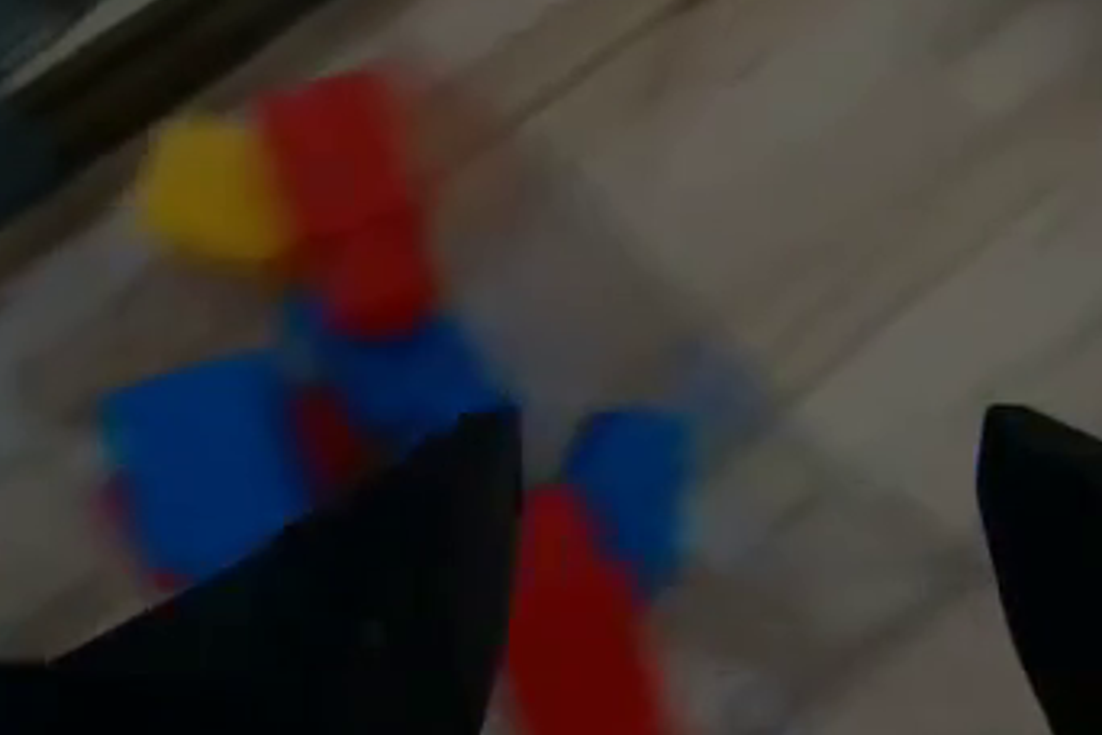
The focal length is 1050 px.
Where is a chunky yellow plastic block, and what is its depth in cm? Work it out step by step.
Location: (207, 207)
Edges: (203, 255), (236, 124)
Size in pixels = sqrt((236 - 203)^2 + (255 - 124)^2) = 135 px
Real size: about 3.3 cm
Depth = focal length * real size / size in pixels = 1050 * 3.3 / 135 = 25.7 cm
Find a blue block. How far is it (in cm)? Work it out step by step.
Location: (201, 449)
Edges: (124, 493), (291, 446)
Size in pixels = sqrt((291 - 124)^2 + (493 - 446)^2) = 173 px
Real size: about 3.4 cm
Depth = focal length * real size / size in pixels = 1050 * 3.4 / 173 = 20.6 cm
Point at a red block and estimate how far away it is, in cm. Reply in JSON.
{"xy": [581, 672], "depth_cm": 21.4}
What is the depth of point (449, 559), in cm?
7.9
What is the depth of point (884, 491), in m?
0.292
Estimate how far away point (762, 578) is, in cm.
28.3
